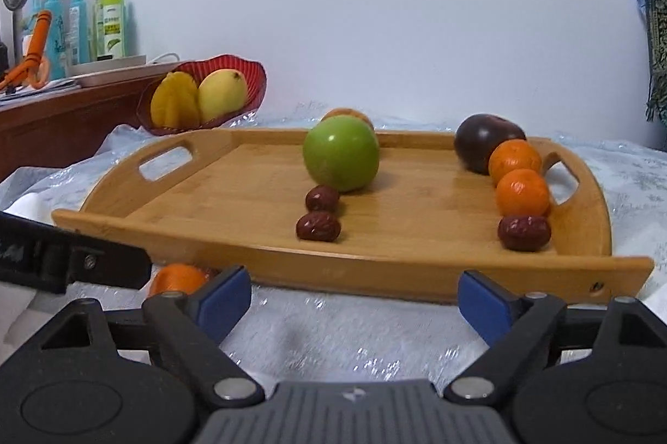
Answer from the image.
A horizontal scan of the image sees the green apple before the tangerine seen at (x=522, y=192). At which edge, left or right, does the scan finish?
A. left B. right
B
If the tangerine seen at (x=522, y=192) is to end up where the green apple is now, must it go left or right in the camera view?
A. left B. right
A
